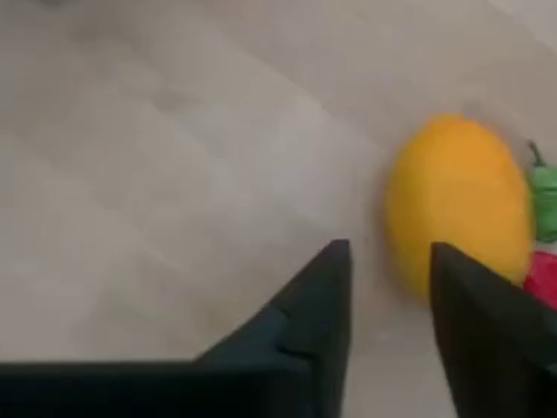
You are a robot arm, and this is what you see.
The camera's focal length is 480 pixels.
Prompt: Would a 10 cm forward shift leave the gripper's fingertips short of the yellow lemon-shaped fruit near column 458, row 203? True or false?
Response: False

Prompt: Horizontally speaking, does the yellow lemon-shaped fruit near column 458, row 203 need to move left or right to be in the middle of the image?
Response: left

